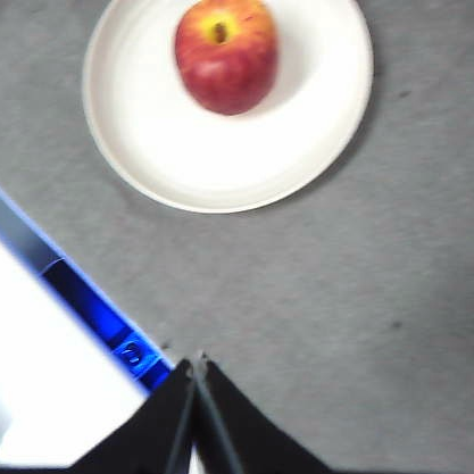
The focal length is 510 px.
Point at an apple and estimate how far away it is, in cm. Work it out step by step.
Pixel: (227, 46)
Edges: (175, 57), (277, 57)
Size in pixels = 277 − 175 = 102 px
Real size ≈ 6.5 cm
Distance = focal length × real size / size in pixels = 510 × 6.5 / 102 = 32.5 cm
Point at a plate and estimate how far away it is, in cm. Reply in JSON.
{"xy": [197, 159], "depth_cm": 37.7}
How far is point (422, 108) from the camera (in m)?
0.366
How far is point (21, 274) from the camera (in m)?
0.386
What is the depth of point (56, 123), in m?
0.396
